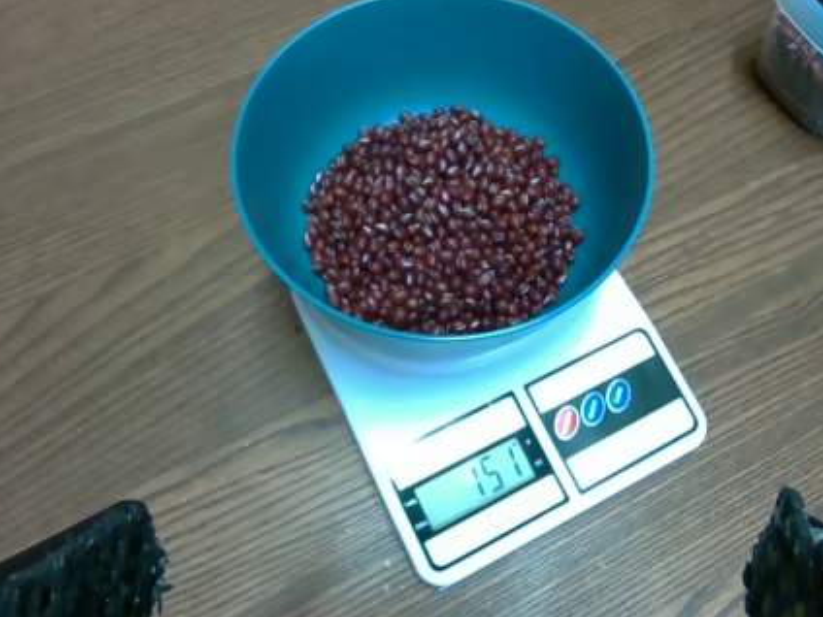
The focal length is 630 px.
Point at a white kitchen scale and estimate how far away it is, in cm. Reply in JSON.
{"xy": [507, 437], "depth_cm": 29.0}
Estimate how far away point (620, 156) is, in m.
0.276
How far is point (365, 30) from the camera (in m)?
0.283
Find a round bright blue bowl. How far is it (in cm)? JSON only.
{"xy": [416, 51], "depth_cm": 30.0}
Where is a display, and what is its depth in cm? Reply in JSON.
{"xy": [493, 472], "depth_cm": 28.5}
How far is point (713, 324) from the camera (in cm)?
33.7
